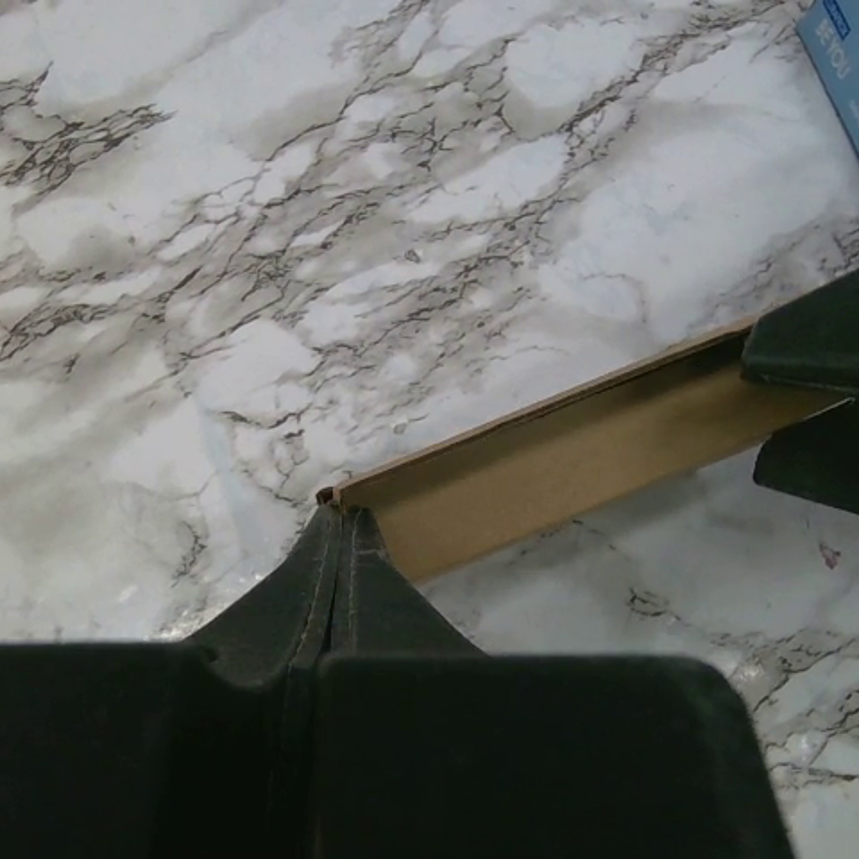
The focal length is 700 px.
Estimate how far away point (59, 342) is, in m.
0.254
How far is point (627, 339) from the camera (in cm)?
26.2
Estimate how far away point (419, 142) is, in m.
0.286
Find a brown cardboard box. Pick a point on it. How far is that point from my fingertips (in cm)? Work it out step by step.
Where the fingertips would meet: at (346, 526), depth ≈ 14.9 cm
Brown cardboard box: at (677, 412), depth ≈ 15.6 cm
Forward = object depth - fingertip depth = 15.6 - 14.9 = 0.7 cm
Right of the fingertips ≈ 7.3 cm
Down from the fingertips ≈ -2.4 cm
Total distance = √(forward² + right² + down²) = √(0.7² + 7.3² + (-2.4)²) = 7.7 cm
